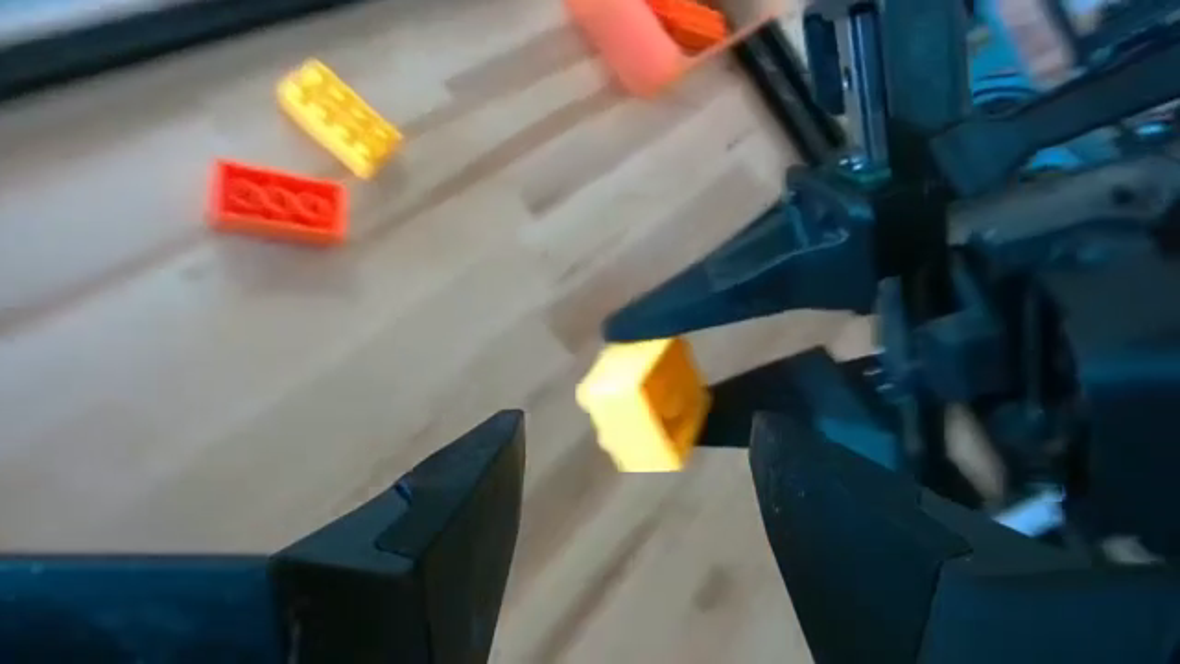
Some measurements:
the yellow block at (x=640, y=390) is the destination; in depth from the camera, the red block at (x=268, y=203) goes closer
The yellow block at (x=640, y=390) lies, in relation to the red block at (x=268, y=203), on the right side of it in the image.
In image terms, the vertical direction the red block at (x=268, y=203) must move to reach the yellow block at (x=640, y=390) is down.
